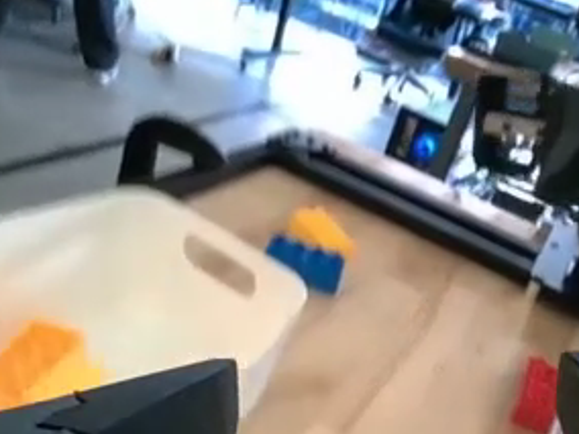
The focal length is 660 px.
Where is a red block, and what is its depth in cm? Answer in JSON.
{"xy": [535, 408], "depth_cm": 46.3}
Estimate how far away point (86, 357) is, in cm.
36.4
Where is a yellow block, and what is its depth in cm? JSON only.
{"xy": [317, 231], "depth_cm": 58.1}
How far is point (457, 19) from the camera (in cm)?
355.9
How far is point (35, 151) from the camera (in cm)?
245.6
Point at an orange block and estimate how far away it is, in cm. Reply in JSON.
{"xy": [45, 367], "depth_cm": 34.1}
